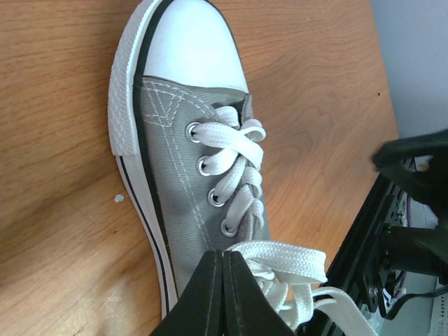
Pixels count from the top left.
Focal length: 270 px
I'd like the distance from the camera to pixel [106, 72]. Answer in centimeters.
roughly 14.1 centimeters
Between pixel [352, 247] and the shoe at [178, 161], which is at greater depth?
pixel [352, 247]
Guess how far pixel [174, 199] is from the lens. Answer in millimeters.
roughly 119 millimeters
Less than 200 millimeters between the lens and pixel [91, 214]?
yes
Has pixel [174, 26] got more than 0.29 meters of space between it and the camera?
no
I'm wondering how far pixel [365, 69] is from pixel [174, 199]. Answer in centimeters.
roughly 44.3 centimeters
